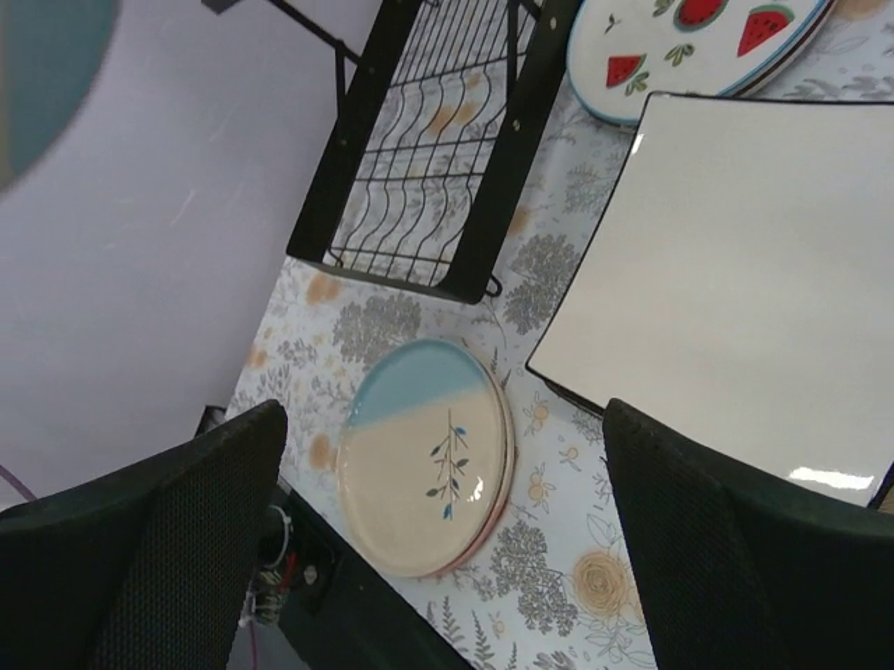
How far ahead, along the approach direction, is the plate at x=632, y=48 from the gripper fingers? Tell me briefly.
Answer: Along the tool axis, the plate at x=632, y=48 sits beyond the tool tip by 38.7 cm.
